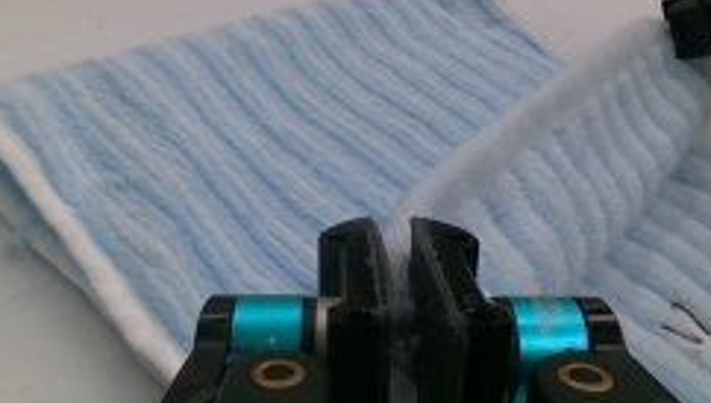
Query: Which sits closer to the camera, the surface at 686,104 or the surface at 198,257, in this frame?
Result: the surface at 198,257
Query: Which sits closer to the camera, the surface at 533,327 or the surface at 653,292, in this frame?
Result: the surface at 533,327
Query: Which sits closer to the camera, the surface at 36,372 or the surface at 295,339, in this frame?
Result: the surface at 295,339
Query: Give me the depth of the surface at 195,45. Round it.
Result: roughly 24 centimetres
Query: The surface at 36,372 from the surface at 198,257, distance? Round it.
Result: roughly 5 centimetres
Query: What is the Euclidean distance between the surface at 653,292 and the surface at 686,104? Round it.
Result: roughly 9 centimetres
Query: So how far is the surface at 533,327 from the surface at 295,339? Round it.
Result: roughly 3 centimetres
